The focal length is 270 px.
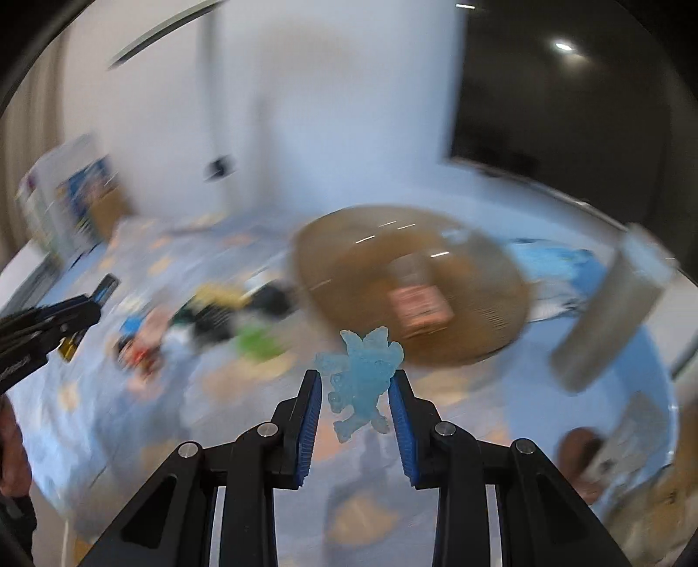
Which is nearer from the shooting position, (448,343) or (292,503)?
(292,503)

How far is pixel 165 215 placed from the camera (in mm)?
490

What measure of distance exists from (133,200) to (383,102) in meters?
0.61

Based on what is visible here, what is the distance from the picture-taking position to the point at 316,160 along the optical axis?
0.40 m

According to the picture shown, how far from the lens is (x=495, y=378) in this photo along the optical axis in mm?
248

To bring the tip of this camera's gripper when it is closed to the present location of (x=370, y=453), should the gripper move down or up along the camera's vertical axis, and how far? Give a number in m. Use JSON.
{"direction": "down", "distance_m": 0.080}

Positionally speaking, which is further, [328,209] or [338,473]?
[328,209]

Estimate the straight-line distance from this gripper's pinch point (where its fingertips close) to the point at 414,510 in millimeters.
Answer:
127

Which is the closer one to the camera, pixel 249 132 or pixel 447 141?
pixel 447 141

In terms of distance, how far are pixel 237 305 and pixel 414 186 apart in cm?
33.2

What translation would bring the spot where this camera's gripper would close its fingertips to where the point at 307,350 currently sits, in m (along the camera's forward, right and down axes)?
(0.137, -0.045, 0.006)

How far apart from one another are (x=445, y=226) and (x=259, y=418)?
1.107 feet

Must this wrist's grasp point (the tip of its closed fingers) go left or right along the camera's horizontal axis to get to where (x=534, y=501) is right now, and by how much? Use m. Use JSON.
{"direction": "right", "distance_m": 0.043}

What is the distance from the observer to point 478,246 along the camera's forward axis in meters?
0.34

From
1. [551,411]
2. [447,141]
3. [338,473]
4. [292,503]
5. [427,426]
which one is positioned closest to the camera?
[427,426]

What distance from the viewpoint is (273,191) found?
445 mm

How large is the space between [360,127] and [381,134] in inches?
1.41

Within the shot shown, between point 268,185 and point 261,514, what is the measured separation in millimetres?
494

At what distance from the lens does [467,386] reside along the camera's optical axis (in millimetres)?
240

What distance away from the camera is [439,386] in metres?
0.24

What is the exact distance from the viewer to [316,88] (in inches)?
12.33

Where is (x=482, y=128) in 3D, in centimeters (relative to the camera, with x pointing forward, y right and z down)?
(24.5, 15.8, -21.8)

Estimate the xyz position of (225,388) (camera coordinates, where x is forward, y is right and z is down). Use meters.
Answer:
(0.228, -0.119, 0.077)

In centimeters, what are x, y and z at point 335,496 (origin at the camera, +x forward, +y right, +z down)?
(16.5, -1.2, 14.0)

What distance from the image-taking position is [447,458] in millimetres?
64

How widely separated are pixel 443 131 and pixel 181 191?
51.5 cm

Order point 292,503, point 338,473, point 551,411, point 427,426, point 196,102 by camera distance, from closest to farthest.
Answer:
point 427,426, point 292,503, point 338,473, point 551,411, point 196,102
